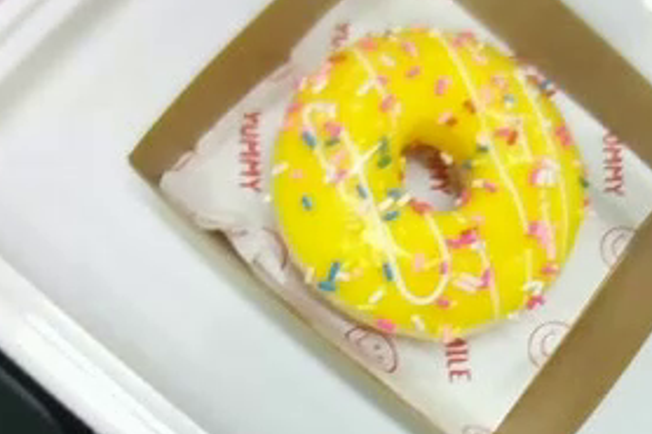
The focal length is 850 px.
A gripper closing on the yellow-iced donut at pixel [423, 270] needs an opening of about 8.8 centimeters.
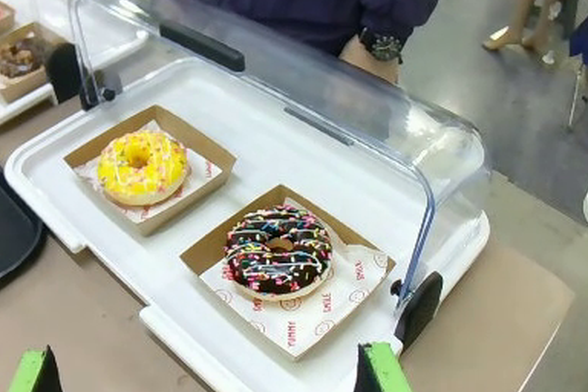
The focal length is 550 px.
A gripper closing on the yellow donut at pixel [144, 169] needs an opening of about 9.5 centimeters.
